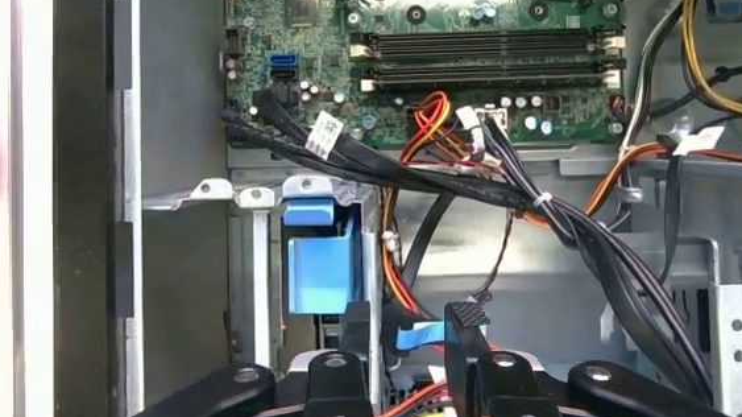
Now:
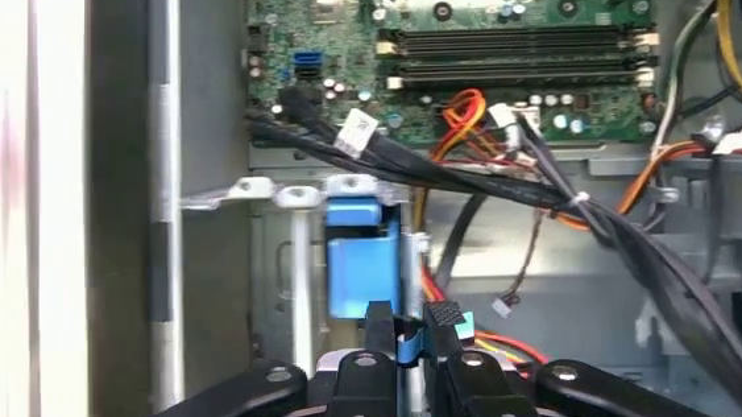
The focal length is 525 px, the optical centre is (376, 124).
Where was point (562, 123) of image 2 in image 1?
[532, 124]
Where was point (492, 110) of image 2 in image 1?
[459, 112]
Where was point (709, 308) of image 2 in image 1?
[664, 305]
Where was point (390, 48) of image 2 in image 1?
[363, 51]
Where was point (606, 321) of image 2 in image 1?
[577, 318]
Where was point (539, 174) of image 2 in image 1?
[505, 175]
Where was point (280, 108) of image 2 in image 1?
[255, 110]
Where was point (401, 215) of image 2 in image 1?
[361, 215]
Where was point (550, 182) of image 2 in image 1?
[515, 183]
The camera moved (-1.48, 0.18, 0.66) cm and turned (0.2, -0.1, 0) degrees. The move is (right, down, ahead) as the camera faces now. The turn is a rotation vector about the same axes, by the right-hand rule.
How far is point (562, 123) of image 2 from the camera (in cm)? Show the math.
In image 1: (532, 124)
Lens distortion: small
With the camera's turn undone = (532, 124) rotated by (-0.2, 0.1, 0) degrees = (533, 126)
Shift in x = 533 - 562 = -29 px
Pixels from centre = 533 - 376 = 157 px
Depth = (focal length · move right - pixels from centre · move ahead) / shift = (525 · (-1.48) - 157 · 0.66) / (-29) = (-777 - 103.62) / (-29) = -880.62 / (-29) = 30.4 cm
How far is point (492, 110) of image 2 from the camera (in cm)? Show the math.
In image 1: (459, 112)
Lens distortion: small
With the camera's turn undone = (459, 112) rotated by (-0.2, 0.1, 0) degrees = (460, 114)
Shift in x = 460 - 492 = -32 px
Pixels from centre = 460 - 376 = 84 px
Depth = (focal length · move right - pixels from centre · move ahead) / shift = (525 · (-1.48) - 84 · 0.66) / (-32) = (-777 - 55.44) / (-32) = -832.44 / (-32) = 26.0 cm
